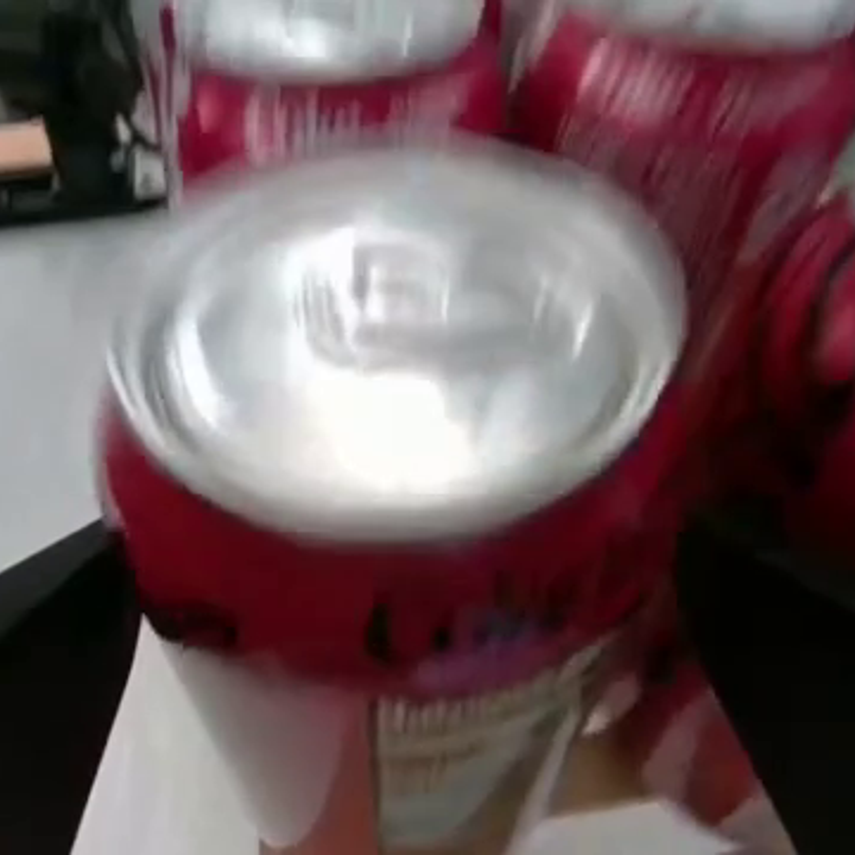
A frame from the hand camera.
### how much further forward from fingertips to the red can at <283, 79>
4.1cm

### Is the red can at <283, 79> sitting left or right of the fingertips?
Left

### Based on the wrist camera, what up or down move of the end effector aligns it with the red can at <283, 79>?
6.4cm up

